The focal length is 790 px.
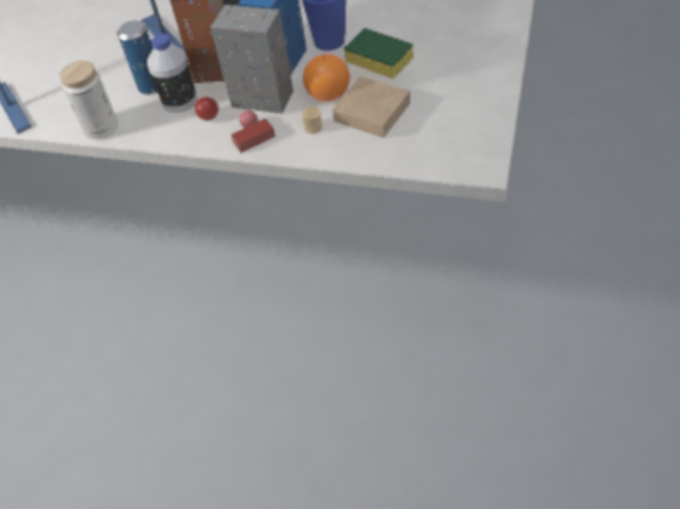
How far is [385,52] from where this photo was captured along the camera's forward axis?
54.65 inches

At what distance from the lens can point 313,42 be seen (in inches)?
57.80

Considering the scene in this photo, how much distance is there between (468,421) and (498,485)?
0.481ft

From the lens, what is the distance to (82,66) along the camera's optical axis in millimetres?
1287

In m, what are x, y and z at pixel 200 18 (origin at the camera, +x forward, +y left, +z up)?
(1.327, 0.239, 0.406)

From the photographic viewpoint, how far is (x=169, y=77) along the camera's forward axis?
132.9 cm

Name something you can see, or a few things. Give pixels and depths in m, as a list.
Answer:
- bottle [171,75]: 1.328 m
- jar [89,99]: 1.295 m
- box [197,18]: 1.327 m
- cup [326,14]: 1.387 m

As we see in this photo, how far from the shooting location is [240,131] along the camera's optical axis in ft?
4.312

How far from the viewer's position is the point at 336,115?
4.338 feet

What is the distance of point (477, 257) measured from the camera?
1961mm

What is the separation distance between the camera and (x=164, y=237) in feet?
6.885

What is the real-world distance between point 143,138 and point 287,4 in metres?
0.343

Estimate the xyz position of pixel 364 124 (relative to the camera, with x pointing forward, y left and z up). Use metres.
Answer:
(1.301, -0.040, 0.216)
